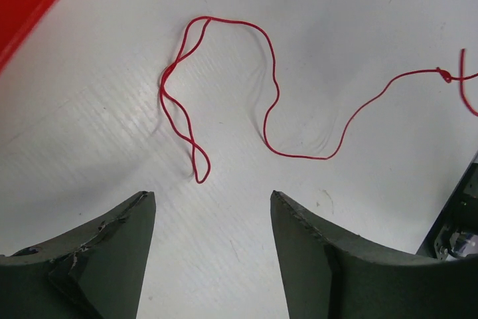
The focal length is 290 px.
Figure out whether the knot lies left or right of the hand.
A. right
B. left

A.

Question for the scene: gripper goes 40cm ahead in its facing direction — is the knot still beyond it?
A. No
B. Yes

A.

